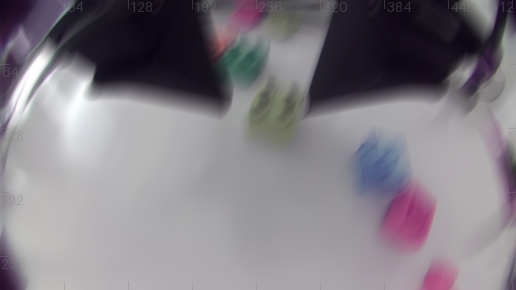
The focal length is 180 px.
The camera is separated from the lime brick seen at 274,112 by 11 centimeters.
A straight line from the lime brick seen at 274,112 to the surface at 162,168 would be 8 centimeters long.
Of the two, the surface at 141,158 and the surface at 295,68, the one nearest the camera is the surface at 141,158.
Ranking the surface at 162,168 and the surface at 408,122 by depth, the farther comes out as the surface at 408,122.
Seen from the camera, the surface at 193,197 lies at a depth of 10 centimeters.
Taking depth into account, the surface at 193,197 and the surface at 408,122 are 21 centimeters apart.
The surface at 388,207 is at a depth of 11 centimeters.
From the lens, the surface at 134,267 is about 8 centimeters away.
